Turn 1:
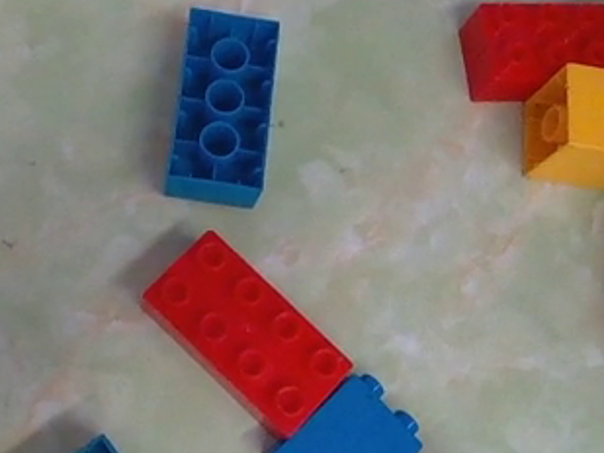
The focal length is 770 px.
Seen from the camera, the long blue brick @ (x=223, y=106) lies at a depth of 10.5 inches.
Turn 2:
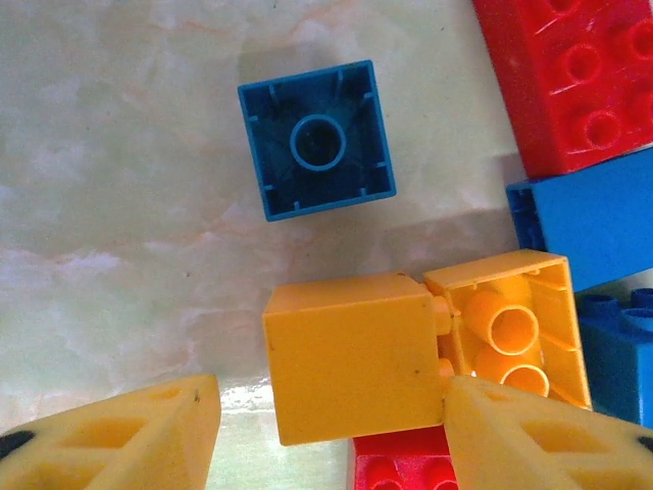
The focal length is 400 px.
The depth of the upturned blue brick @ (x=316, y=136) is 4.2 inches.
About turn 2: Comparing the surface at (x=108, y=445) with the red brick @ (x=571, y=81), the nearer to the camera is the surface at (x=108, y=445).
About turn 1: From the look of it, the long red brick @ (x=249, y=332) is 9.5 inches from the camera.
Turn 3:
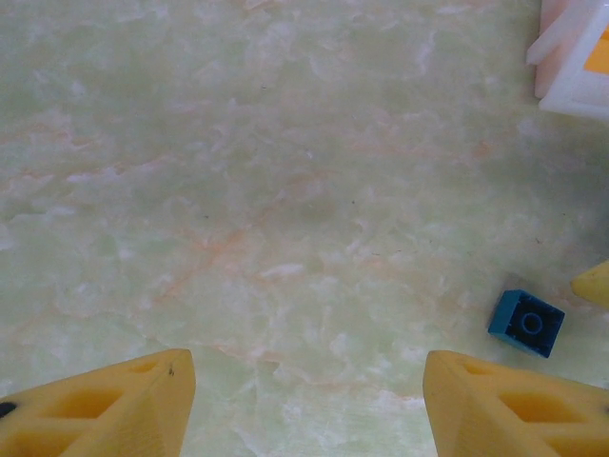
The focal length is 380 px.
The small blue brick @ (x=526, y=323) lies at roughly 9.5 inches from the camera.
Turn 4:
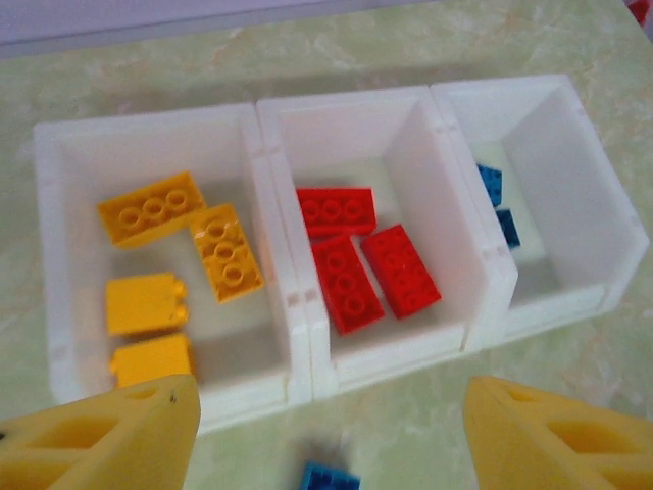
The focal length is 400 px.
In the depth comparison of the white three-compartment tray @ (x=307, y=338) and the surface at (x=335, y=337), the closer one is the white three-compartment tray @ (x=307, y=338).
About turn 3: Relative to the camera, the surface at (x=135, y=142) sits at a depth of 10.7 inches.
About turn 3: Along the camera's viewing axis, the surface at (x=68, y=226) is 10.1 inches out.
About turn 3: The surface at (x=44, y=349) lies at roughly 9.5 inches from the camera.
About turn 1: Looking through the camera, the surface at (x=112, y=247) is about 10.2 inches away.
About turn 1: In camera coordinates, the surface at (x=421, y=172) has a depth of 11.5 inches.
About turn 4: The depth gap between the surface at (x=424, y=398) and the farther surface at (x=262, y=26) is 3.0 inches.
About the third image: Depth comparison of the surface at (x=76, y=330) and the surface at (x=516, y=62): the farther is the surface at (x=516, y=62).
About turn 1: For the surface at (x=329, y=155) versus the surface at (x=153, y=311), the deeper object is the surface at (x=329, y=155).
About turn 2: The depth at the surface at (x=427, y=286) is 4.5 inches.
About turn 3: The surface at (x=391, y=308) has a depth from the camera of 10.1 inches.
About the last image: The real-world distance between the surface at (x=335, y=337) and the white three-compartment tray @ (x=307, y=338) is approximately 3.0 inches.
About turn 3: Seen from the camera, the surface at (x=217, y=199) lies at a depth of 10.5 inches.
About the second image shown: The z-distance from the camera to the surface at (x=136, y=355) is 4.7 inches.
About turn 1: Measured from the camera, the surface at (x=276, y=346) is 9.5 inches away.
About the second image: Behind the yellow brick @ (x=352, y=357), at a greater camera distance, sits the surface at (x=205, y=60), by 0.9 inches.
